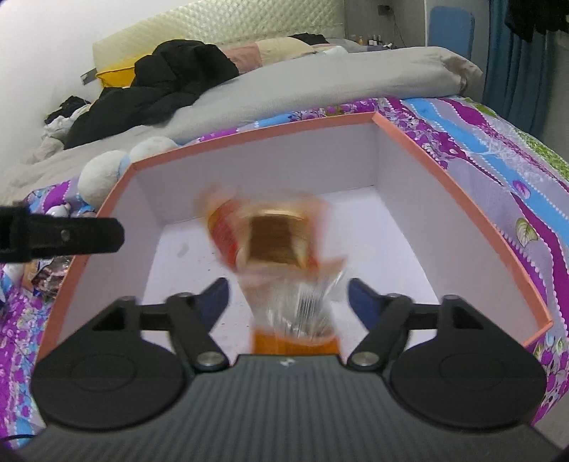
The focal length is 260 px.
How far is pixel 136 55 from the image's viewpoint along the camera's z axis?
1300mm

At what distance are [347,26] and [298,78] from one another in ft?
4.61

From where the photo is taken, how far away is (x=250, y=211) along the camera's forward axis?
143 mm

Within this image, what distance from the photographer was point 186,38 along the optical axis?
133.8 centimetres

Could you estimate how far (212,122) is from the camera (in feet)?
1.66

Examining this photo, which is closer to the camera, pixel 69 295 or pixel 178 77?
pixel 69 295

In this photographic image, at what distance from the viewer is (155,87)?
668mm

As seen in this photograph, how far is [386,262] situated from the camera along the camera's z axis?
270mm

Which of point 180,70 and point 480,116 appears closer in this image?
point 480,116

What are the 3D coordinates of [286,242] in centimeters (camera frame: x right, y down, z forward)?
(-0.1, 1.2, 14.0)

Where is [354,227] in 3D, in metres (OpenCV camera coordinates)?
(0.080, 0.011, 0.316)

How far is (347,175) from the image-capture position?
351mm

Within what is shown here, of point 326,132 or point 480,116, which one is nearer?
point 326,132

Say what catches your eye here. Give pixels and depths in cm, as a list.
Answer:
- box (462, 198): 16.9 cm
- blurred snack packet (270, 234): 14.0 cm

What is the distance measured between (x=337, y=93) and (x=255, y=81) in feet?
0.91

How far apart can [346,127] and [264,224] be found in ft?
0.72

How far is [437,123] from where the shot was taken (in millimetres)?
499

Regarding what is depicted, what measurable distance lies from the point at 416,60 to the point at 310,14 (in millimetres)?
1204
